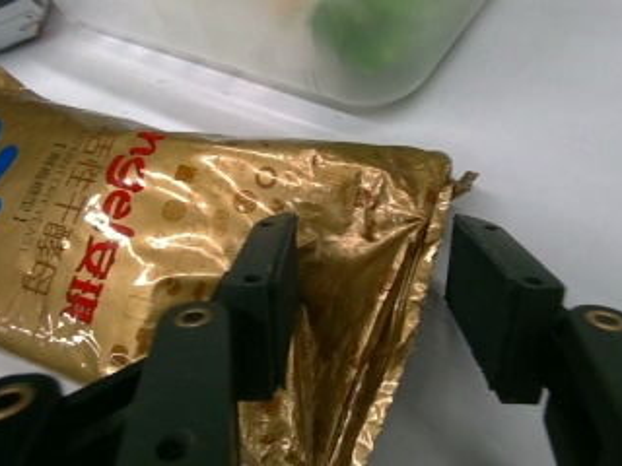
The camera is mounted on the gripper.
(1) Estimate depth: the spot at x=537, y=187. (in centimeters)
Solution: roughly 12.1 cm
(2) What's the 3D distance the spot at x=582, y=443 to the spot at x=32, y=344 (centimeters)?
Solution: roughly 12.3 cm
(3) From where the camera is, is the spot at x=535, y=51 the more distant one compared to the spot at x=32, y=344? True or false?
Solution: true
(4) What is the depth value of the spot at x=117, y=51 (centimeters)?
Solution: roughly 21.6 cm
